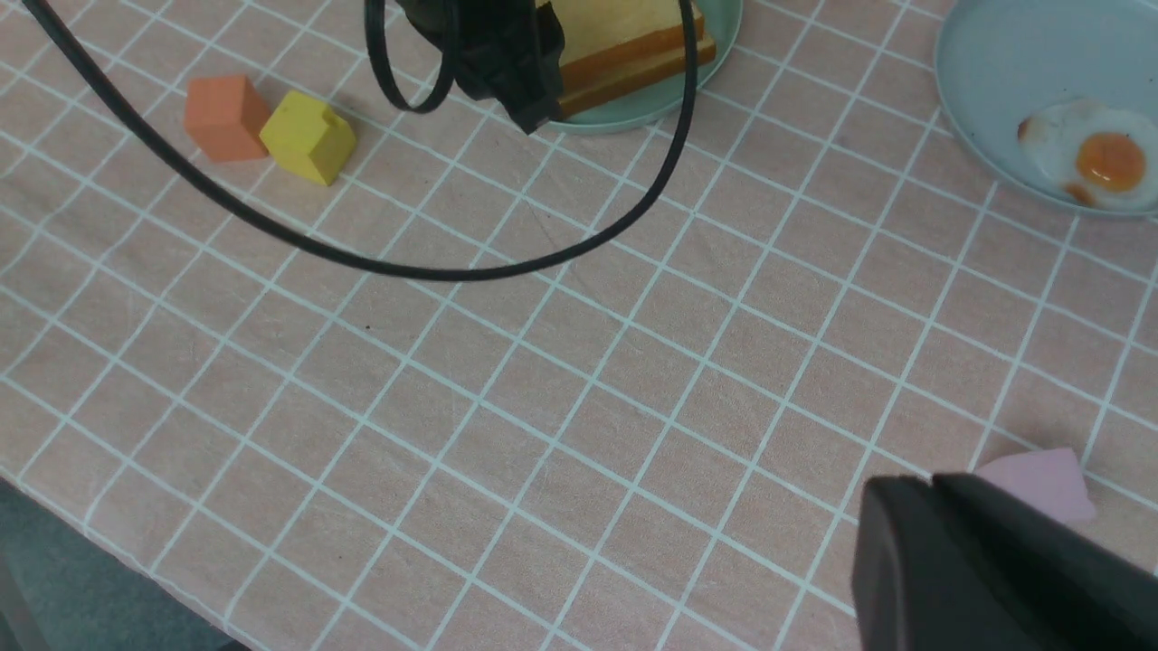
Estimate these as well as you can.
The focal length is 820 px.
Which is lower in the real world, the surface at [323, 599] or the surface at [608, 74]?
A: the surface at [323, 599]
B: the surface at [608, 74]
A

